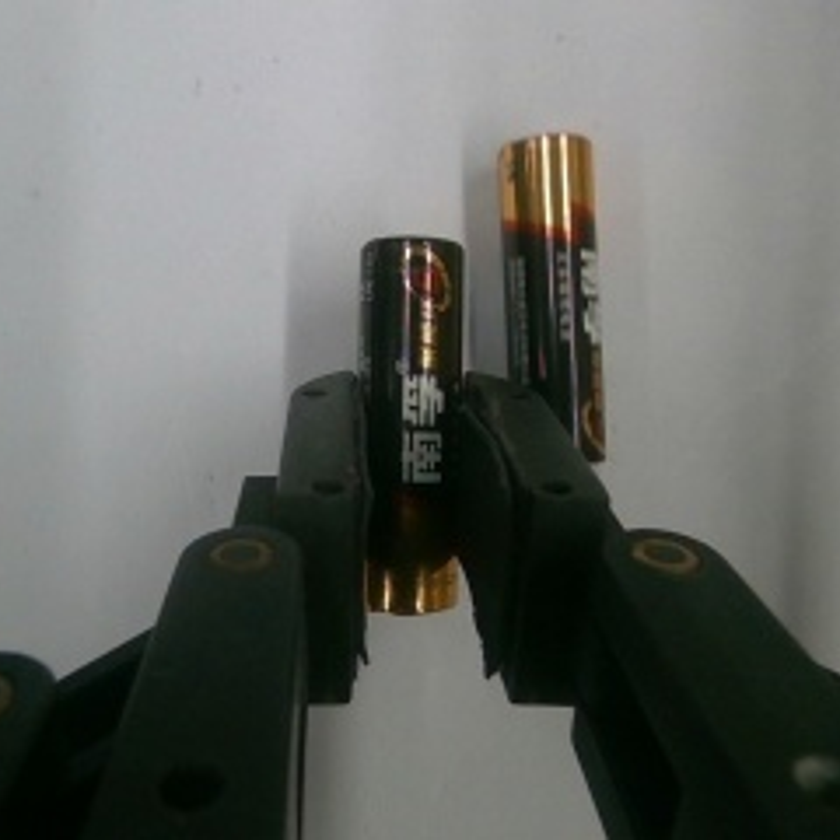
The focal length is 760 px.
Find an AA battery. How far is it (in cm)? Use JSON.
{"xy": [547, 190], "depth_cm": 11.3}
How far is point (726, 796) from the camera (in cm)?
4.7
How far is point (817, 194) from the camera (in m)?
0.13
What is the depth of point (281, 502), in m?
0.07
